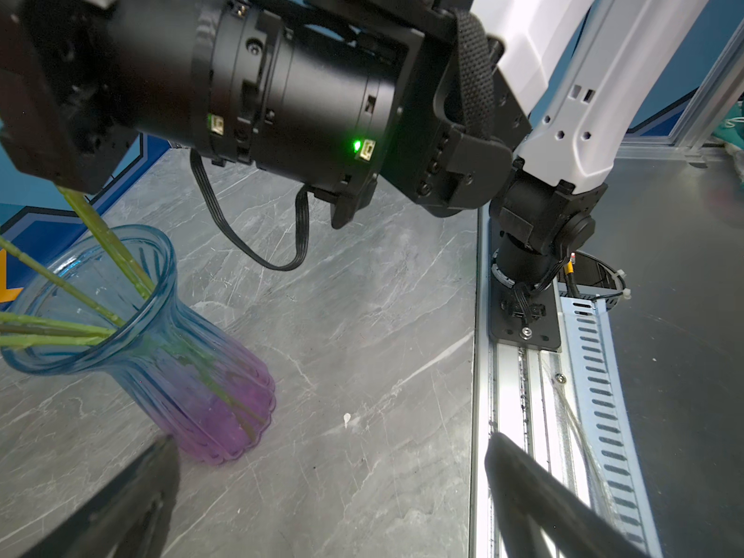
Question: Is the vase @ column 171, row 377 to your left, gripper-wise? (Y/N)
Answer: Y

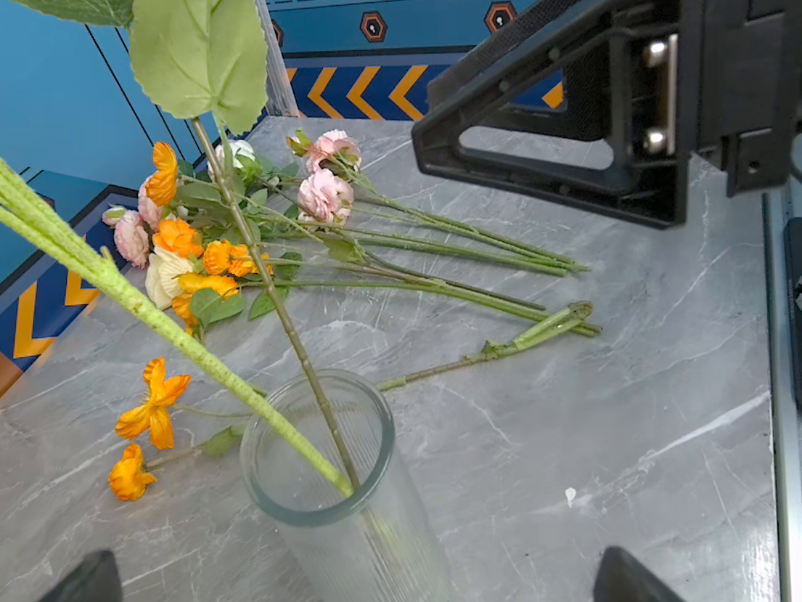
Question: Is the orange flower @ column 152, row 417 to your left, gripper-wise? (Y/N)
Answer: Y

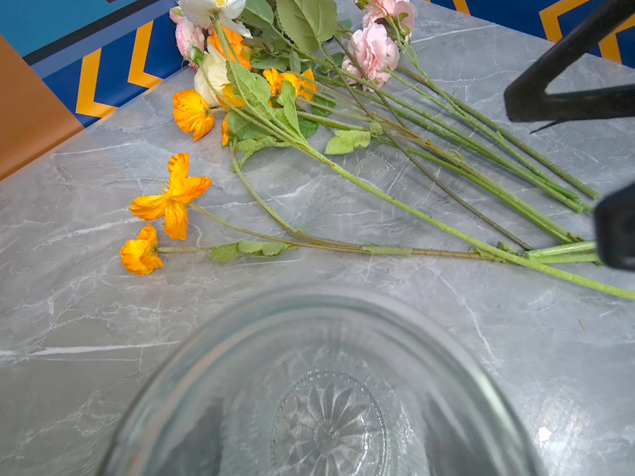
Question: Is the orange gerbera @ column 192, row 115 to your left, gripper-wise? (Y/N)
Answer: Y

